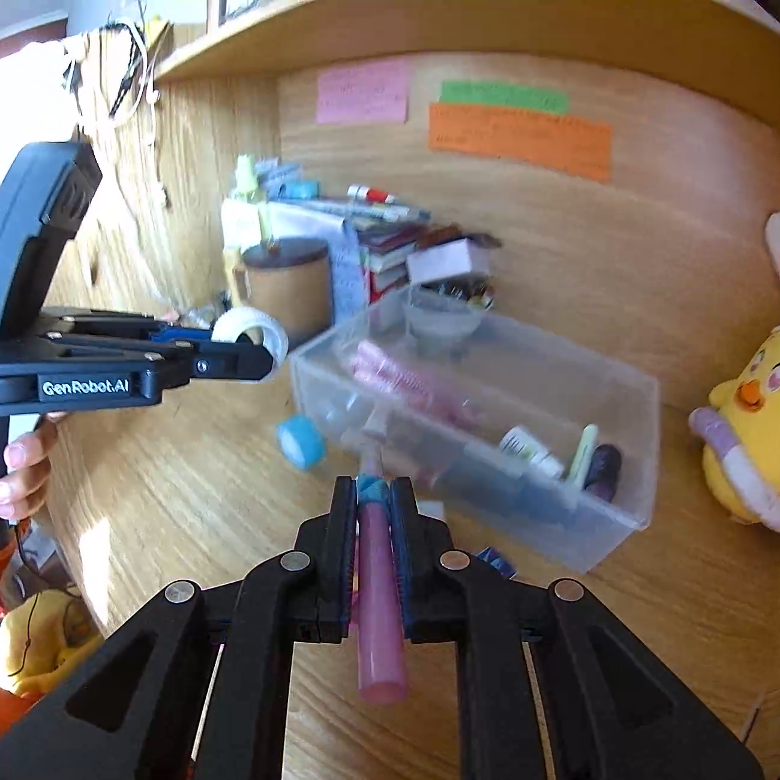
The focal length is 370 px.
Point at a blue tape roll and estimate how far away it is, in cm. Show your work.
Location: (303, 441)
Endpoints: (286, 419), (316, 465)
Span in pixels = sqrt((316 - 286)^2 + (465 - 419)^2) = 55 px
Physical span ≈ 4.0 cm
Depth = focal length * physical span / span in pixels = 370 * 4.0 / 55 = 26.9 cm
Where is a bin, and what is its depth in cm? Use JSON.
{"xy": [615, 516], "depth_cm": 15.7}
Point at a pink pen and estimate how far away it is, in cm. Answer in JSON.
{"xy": [378, 600], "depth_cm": 8.2}
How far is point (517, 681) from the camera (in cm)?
4.4
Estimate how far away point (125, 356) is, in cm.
11.1
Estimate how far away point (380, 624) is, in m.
0.077
